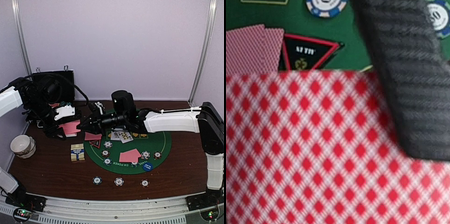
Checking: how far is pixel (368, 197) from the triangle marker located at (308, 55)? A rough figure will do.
about 9 inches

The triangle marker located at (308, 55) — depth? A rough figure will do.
about 11 inches

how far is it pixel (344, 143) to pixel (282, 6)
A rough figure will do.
about 11 inches

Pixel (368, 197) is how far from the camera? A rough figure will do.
about 2 inches

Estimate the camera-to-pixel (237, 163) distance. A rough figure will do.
about 2 inches

